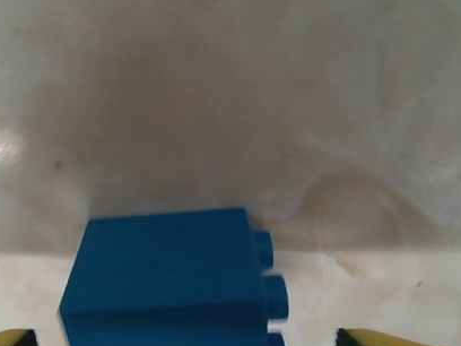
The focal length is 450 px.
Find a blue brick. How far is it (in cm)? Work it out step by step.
Pixel: (168, 305)
Opposite edges: (63, 322), (287, 304)
Apparent size = √((287 − 63)² + (322 − 304)²) = 225 px
Real size ≈ 4.2 cm
Depth = focal length × real size ÷ apparent size = 450 × 4.2 ÷ 225 = 8.4 cm
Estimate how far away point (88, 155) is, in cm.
10.0
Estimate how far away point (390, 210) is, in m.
0.108
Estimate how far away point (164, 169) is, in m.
0.102
